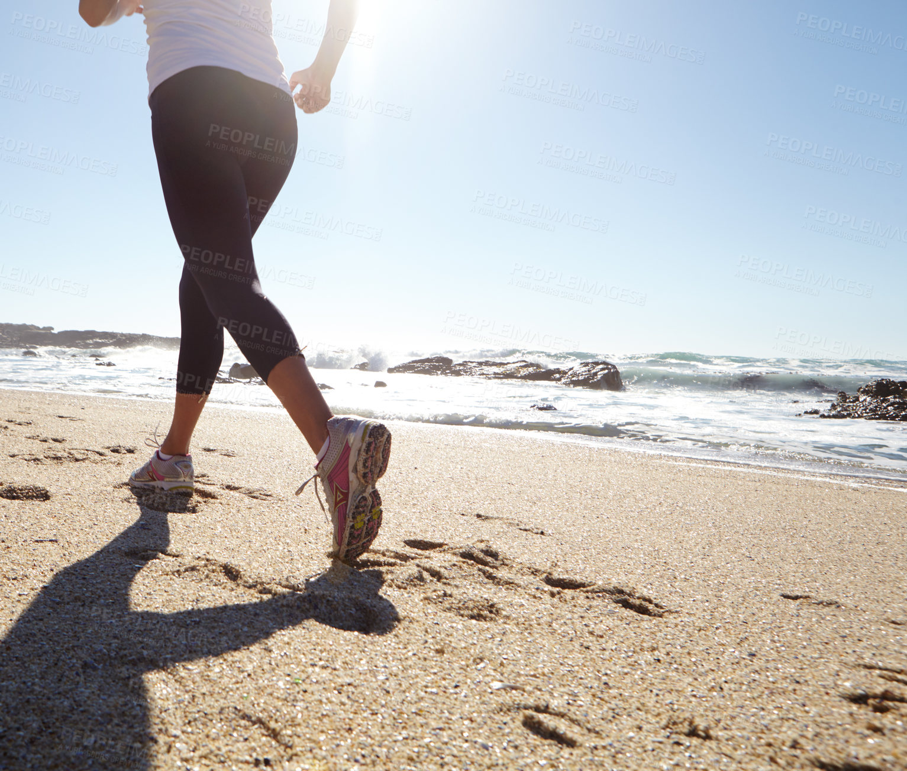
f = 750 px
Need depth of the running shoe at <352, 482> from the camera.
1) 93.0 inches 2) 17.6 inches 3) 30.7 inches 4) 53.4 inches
4)

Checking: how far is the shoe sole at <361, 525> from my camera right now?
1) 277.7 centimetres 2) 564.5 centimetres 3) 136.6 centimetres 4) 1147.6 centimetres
3)

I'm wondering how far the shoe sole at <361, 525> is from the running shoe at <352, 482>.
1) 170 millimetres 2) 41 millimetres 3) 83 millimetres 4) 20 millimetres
3)

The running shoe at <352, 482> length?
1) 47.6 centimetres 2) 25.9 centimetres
2)

